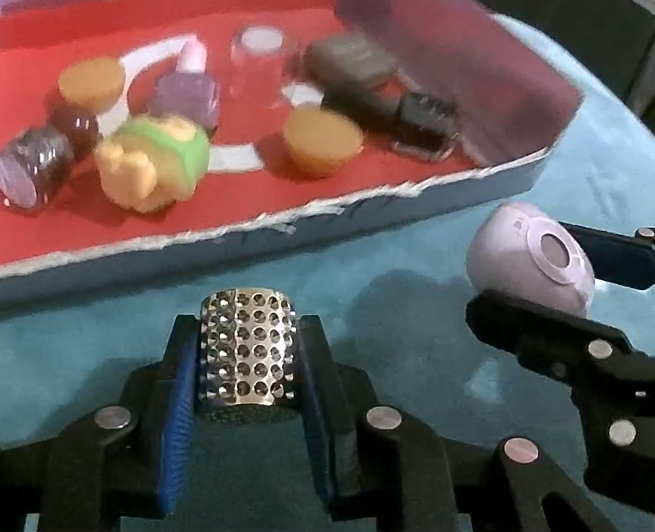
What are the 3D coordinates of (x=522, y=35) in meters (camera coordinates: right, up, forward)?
(0.229, 0.244, 0.430)

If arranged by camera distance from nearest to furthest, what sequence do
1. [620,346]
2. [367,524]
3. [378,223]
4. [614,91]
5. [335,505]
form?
[335,505] < [620,346] < [367,524] < [378,223] < [614,91]

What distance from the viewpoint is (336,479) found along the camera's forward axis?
0.072 metres

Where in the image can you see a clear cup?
(263, 61)

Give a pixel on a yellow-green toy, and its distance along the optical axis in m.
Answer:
(155,164), 0.156 m

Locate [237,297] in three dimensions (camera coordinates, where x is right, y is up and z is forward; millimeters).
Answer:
(-22, -8, 112)

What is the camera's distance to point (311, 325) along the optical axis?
11.9 centimetres

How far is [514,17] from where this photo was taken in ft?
3.833

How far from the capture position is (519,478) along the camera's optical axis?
0.219 feet

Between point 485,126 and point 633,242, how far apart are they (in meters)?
0.149

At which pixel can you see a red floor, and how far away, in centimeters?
(52, 231), 16.1 centimeters

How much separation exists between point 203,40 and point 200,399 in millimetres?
255

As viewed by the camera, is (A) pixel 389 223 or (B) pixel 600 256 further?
(A) pixel 389 223

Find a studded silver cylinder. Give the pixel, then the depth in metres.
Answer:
[246, 351], 0.105 metres

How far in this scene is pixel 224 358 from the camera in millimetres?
104

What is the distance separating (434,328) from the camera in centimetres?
18.1

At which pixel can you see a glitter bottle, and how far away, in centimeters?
(31, 170), 14.8 centimeters

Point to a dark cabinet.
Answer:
(618, 16)

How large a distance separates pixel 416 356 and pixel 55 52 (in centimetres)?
27.6

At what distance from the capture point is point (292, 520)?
0.127 m

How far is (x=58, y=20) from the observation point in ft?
0.749

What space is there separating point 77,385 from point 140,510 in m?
0.086

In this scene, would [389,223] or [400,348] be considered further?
[389,223]
